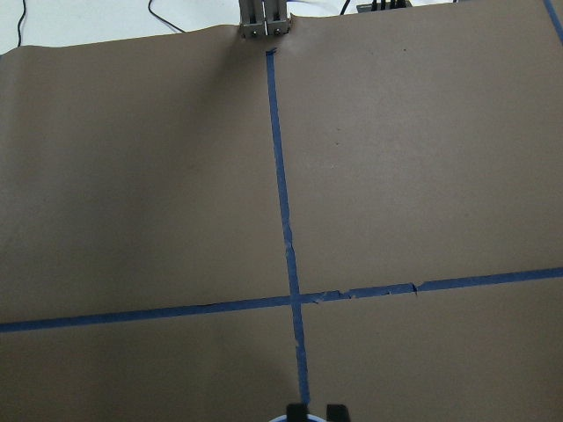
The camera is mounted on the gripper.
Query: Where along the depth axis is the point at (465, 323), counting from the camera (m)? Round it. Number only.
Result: 0.41
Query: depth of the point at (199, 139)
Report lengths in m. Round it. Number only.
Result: 0.52
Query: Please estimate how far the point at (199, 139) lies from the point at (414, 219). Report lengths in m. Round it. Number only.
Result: 0.28
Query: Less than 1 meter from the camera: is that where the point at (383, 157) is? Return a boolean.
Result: true
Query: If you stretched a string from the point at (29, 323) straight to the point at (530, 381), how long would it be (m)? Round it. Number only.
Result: 0.52
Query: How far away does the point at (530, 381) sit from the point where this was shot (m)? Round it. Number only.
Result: 0.39
